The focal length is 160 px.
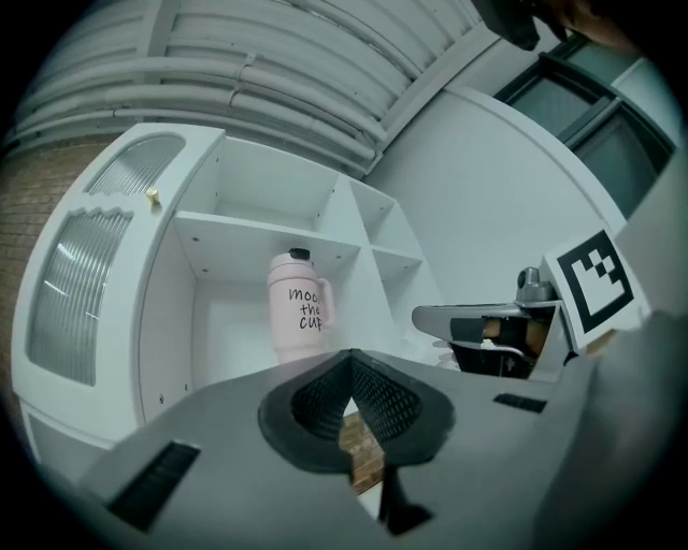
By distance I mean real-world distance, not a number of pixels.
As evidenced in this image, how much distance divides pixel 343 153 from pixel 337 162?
0.11 metres

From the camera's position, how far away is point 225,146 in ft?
1.04

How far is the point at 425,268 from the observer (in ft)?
1.75

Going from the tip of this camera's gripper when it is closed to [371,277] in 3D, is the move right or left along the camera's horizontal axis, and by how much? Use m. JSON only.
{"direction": "right", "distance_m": 0.046}

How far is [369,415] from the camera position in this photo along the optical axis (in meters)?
0.08

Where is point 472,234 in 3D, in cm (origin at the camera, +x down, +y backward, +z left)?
(-17.6, -65.4, -59.9)

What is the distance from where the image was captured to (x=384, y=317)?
323 mm

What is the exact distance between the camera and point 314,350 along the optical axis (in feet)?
0.74

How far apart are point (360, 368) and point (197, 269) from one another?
0.42 metres

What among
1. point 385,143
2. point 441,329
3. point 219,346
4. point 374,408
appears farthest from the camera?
point 385,143

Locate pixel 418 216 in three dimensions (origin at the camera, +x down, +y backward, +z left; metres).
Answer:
(-0.335, -0.911, -0.434)

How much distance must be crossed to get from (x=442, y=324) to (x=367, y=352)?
0.248 ft

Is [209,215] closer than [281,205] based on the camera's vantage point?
Yes

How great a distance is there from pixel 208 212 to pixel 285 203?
0.887 feet

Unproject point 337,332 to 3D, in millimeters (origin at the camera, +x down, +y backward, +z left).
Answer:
(175, -447, 29)

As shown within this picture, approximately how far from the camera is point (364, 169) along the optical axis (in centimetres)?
111.1

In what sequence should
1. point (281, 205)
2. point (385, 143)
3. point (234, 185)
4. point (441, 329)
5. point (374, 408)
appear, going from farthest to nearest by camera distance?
point (385, 143) → point (281, 205) → point (234, 185) → point (441, 329) → point (374, 408)

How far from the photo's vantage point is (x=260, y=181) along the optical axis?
451mm

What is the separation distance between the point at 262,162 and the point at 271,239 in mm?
310

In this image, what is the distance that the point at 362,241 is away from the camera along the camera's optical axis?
1.295 feet

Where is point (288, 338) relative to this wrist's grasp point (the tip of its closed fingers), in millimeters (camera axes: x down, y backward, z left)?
(45, -109, 93)

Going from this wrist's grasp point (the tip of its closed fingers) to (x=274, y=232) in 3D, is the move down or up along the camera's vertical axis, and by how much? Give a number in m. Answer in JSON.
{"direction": "up", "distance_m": 0.123}

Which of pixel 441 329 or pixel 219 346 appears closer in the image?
pixel 441 329

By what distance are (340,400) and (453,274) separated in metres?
0.83

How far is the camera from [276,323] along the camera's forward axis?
23.0 cm

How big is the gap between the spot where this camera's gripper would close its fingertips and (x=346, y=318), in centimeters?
31.2
